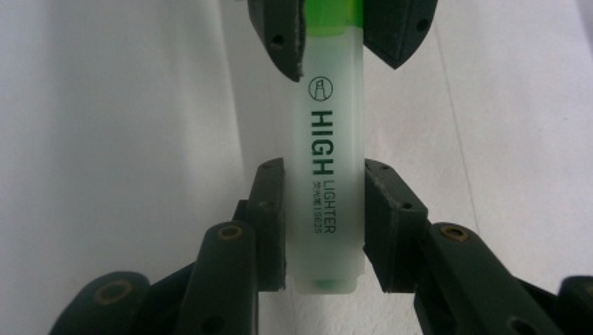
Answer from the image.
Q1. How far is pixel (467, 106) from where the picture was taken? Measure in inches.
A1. 6.1in

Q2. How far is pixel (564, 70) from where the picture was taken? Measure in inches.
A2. 6.9in

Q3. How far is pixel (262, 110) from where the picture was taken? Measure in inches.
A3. 5.1in

